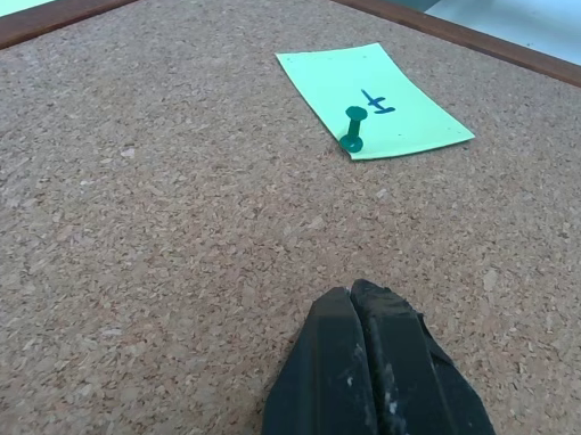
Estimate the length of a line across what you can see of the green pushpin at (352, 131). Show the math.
Actual size: about 1.5 cm
Opposite edges: (350, 153), (355, 106)
Size in the image = sqrt((355 - 350)^2 + (153 - 106)^2) = 47 px
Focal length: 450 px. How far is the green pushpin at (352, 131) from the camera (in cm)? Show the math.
Depth = focal length * actual size / size in the image = 450 * 1.5 / 47 = 14.4 cm
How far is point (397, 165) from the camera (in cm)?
14.8
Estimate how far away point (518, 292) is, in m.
0.12
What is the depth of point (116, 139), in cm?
13.8
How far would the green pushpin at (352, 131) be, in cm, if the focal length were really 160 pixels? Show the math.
Depth = focal length * actual size / size in the image = 160 * 1.5 / 47 = 5.1 cm
